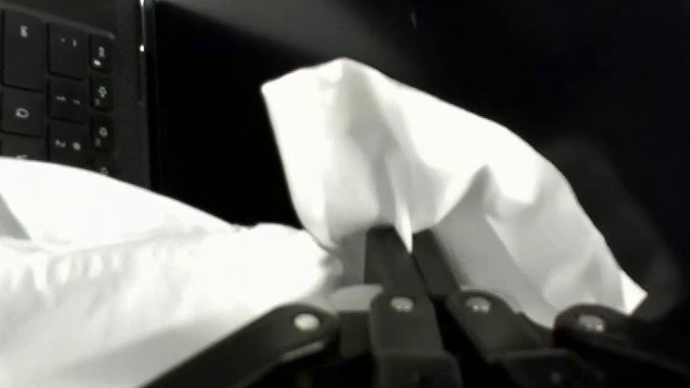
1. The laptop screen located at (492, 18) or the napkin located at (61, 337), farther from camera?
The laptop screen.
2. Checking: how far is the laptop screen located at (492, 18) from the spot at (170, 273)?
4.7 inches.
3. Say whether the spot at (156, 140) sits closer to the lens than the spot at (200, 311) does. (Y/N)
N.
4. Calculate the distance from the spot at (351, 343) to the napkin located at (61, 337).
2.9 inches.
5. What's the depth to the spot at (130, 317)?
6.2 inches.
